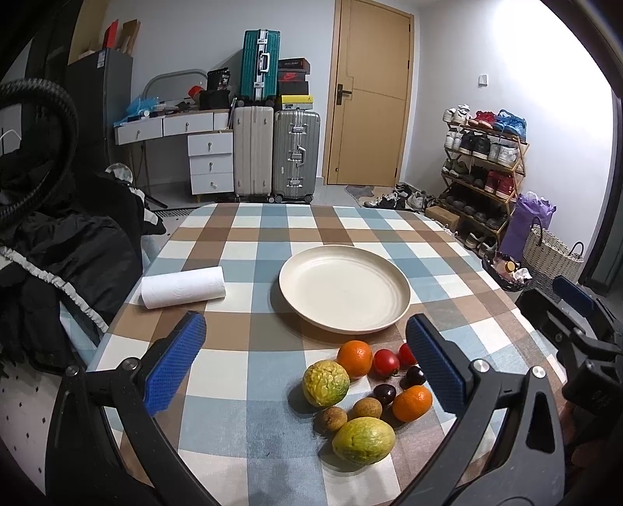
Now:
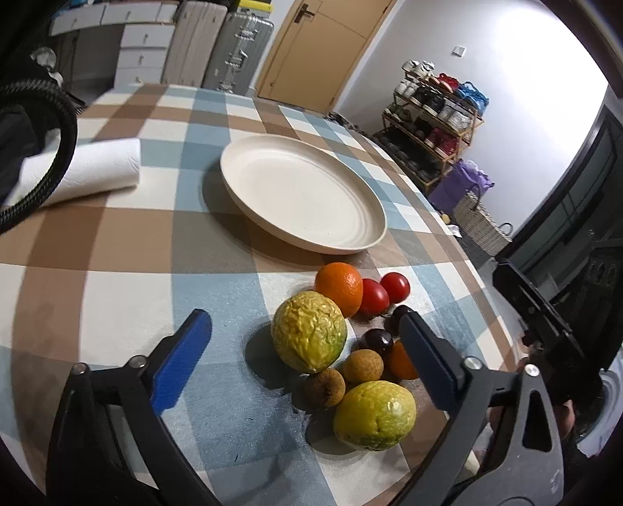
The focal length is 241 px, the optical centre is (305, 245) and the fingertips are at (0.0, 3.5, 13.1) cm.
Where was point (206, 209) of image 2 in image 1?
[272, 311]
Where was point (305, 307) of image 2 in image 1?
[317, 368]
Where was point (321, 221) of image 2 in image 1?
[357, 309]
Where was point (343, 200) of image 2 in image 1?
[380, 287]
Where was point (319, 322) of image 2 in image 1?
[323, 375]
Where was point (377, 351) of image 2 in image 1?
[378, 398]
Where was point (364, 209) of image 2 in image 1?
[398, 291]
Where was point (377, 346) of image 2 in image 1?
[381, 396]
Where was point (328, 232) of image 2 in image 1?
[361, 317]
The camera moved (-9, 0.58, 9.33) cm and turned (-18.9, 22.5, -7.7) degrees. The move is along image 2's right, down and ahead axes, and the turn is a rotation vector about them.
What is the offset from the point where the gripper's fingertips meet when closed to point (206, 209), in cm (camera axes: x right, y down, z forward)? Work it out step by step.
Same point in image 1: (272, 311)
Lens distortion: too large to triangulate
Depth by eye ~ 21.8 cm
Right of the camera ~ -9.6 cm
Down from the camera ~ -3.5 cm
From the fingertips = (right, down, depth) - fingertips = (-9.6, -3.5, 21.8) - (0.0, 3.5, 13.1) = (-9.6, -7.0, 8.7) cm
Would the fingertips close on that exact spot? no
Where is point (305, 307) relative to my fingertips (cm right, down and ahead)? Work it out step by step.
Same point in image 1: (317, 368)
Lens distortion: small
Without the rotation = (317, 368) rotated by (18.9, -22.5, 7.7) degrees = (211, 278)
Parallax in x = 211 - 305 = -94 px
Pixels from centre = 211 - 305 = -94 px
Depth = (focal length * move right - pixels from centre * move ahead) / parallax = (241 * (-9) - (-94) * 9.33) / (-94) = (-2169 - (-877.02)) / (-94) = -1291.98 / (-94) = 13.7 cm
Right of the camera = (x - centre x) * depth / focal length = (305 - 305) * 13.7 / 241 = 0.0 cm
Down from the camera = (y - centre y) * depth / focal length = (307 - 245) * 13.7 / 241 = 3.5 cm
From the fingertips = (right, down, depth) - fingertips = (0.0, 3.5, 13.7) - (0.0, 3.5, 13.1) = (0.0, 0.0, 0.6) cm
Would the fingertips close on that exact spot? maybe
